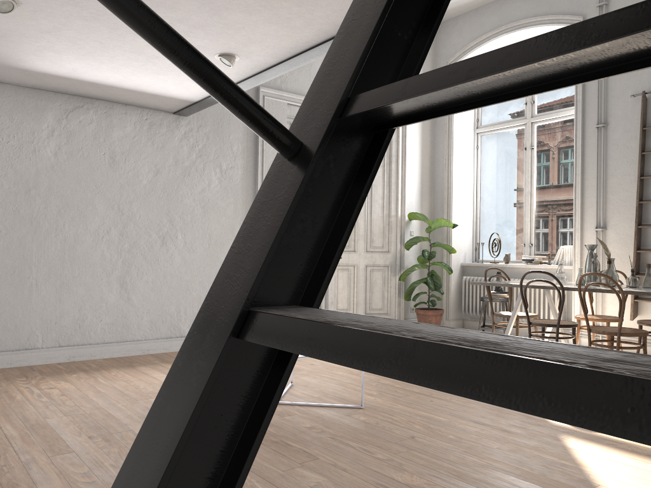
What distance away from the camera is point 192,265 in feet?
19.5

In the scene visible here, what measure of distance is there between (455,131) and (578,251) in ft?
8.29

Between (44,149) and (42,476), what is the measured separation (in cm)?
343

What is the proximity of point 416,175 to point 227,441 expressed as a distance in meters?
7.75

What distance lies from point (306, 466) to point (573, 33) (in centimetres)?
264

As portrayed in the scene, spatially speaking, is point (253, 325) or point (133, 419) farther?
point (133, 419)

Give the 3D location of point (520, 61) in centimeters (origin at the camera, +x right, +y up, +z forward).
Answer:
(14, 14, 41)

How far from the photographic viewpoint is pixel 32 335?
5022 mm

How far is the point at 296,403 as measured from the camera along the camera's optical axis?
150 inches

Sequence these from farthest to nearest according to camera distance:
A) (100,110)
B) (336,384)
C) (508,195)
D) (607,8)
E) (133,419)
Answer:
1. (508,195)
2. (607,8)
3. (100,110)
4. (336,384)
5. (133,419)

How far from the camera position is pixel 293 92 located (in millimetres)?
6739

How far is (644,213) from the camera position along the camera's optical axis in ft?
19.5

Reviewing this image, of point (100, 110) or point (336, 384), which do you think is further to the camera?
point (100, 110)

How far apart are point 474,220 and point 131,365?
5.24m

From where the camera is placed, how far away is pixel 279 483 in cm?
250

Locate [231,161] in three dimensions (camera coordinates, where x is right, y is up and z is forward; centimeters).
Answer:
(-104, 97, 623)

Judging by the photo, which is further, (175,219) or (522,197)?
(522,197)

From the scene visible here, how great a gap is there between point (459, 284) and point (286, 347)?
25.9 feet

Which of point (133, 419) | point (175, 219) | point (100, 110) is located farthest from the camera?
point (175, 219)

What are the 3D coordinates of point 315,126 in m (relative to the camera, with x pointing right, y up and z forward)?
(-0.01, 0.13, 0.59)

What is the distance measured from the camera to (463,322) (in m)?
8.09

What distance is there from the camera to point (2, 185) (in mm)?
4874

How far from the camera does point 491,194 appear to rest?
8.05m
